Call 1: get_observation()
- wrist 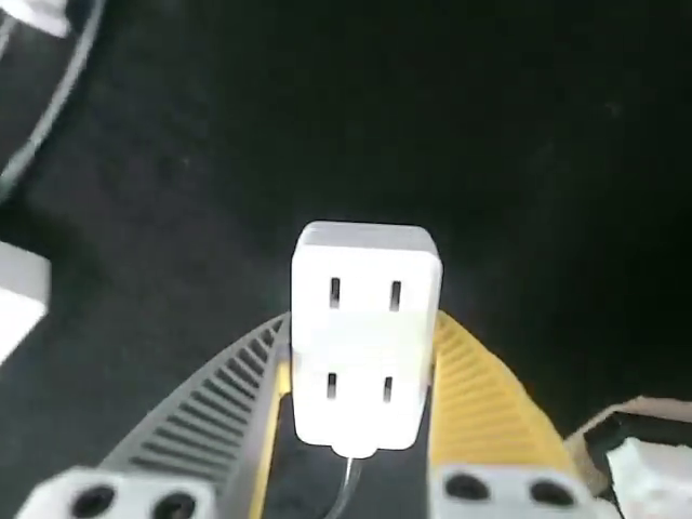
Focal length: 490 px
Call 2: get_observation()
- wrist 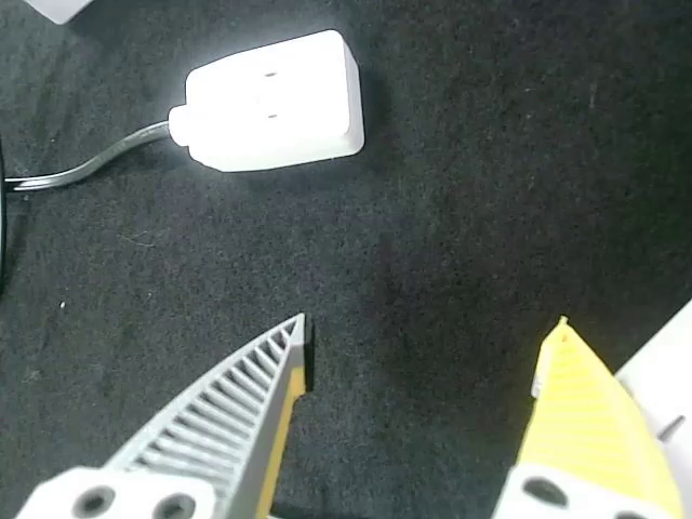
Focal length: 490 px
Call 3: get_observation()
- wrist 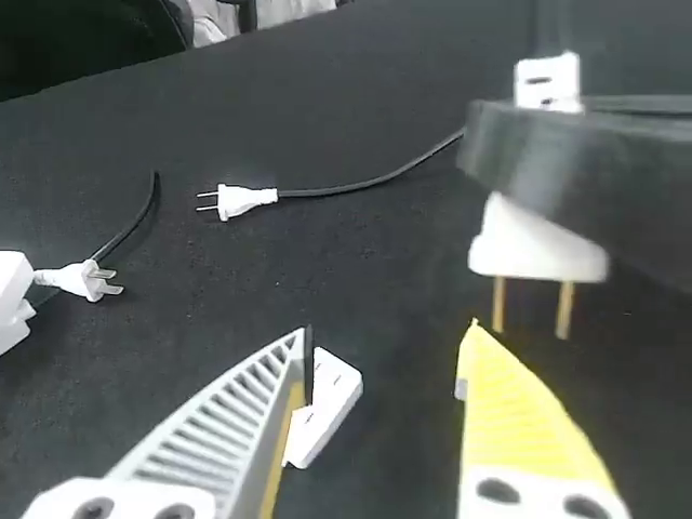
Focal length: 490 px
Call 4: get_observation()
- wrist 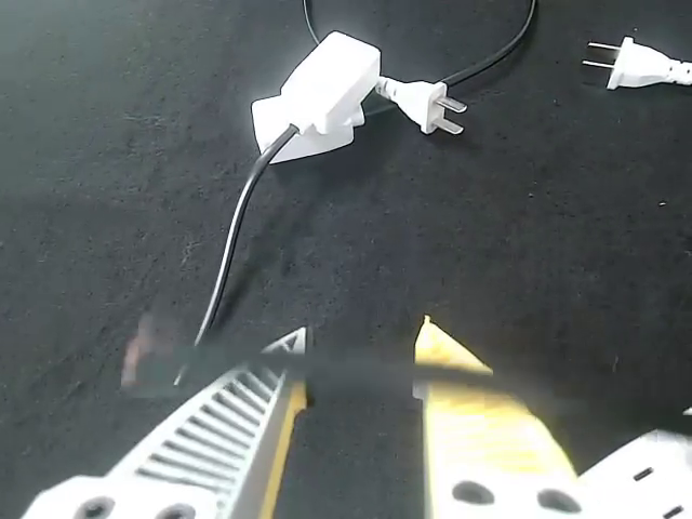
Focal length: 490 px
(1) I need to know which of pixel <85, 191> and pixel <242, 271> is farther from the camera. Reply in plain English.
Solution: Pixel <85, 191> is further.
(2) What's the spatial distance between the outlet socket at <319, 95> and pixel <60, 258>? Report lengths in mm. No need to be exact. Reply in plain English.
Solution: It's about 176 mm.
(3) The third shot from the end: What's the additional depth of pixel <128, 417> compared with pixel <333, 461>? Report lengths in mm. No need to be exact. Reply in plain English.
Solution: 21 mm.
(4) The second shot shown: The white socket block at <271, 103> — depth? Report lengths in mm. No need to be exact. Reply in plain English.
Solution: It's roughly 116 mm from the lens.
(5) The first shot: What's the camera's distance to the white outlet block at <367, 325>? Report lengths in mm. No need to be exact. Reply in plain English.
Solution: It's 106 mm away.
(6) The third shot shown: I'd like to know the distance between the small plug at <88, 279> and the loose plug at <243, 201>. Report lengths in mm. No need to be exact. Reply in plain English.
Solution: Best guess: 93 mm.
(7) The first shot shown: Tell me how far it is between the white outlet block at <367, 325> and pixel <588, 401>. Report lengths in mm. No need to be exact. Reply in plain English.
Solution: Around 72 mm, point to point.
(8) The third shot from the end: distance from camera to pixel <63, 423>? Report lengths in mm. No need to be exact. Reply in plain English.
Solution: 153 mm, roughly.
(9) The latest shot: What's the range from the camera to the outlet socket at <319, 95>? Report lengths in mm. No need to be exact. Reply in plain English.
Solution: Somewhere near 247 mm.
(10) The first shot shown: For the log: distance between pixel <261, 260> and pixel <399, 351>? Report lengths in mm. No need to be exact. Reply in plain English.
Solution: Around 43 mm, point to point.
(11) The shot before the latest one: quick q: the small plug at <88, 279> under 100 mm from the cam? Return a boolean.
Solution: false
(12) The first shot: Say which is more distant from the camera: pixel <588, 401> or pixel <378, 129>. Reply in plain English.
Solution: That would be pixel <588, 401>.
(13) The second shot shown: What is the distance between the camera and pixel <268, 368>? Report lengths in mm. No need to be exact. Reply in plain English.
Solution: About 97 mm.
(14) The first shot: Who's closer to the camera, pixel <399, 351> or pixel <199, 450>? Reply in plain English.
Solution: The nearer one is pixel <199, 450>.
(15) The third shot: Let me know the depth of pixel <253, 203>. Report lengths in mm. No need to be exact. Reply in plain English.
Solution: Depth: 293 mm.
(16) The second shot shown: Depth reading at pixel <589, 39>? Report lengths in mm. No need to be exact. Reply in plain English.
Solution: 112 mm from the camera.
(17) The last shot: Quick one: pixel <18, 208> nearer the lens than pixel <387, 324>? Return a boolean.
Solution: false
